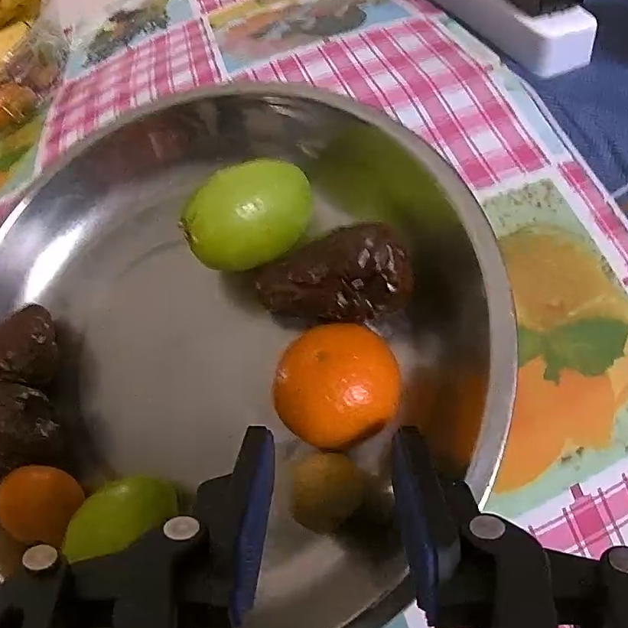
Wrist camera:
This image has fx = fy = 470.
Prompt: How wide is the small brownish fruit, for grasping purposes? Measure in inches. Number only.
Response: 0.9

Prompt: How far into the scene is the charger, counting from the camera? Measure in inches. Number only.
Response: 7.3

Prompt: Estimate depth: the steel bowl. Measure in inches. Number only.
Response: 5.2

